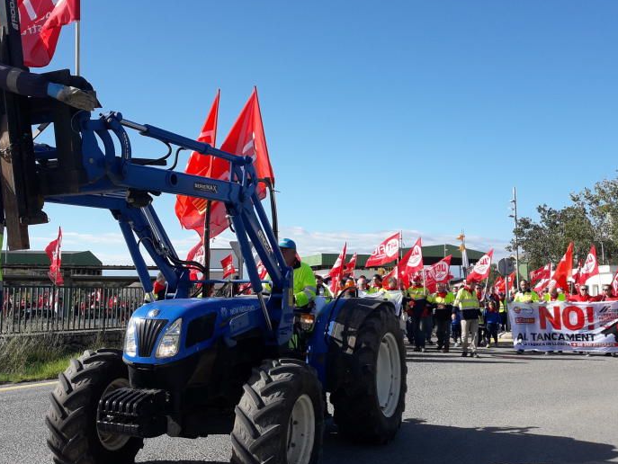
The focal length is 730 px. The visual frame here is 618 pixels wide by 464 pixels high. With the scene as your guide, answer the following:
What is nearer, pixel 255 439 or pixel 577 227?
pixel 255 439

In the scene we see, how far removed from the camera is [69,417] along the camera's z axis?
17.3 ft

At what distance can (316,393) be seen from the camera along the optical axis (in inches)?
210

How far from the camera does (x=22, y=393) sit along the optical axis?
9.21 meters

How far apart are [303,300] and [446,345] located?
1279cm

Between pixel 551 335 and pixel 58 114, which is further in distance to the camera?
pixel 551 335

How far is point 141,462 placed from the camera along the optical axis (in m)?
6.03

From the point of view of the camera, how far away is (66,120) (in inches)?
149

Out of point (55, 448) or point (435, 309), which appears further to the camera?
point (435, 309)

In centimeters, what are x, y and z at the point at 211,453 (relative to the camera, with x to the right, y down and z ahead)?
(-84, 192, 635)

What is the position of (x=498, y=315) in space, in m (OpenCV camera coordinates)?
(5.68, 2.49, 22.38)

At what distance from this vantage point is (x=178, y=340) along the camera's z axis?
501 cm

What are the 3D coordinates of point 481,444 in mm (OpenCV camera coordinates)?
(1644, 2031, 7135)

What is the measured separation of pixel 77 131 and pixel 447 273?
19664 mm

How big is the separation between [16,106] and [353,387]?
3956mm

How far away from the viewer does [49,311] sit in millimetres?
12905

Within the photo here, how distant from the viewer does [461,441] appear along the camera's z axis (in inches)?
285

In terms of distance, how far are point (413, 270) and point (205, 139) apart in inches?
311

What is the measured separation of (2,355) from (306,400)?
747cm

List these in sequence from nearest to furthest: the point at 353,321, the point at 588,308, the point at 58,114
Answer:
1. the point at 58,114
2. the point at 353,321
3. the point at 588,308

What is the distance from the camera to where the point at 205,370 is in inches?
211

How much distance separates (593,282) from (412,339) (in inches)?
783

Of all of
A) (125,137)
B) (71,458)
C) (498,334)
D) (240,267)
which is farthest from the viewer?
(498,334)
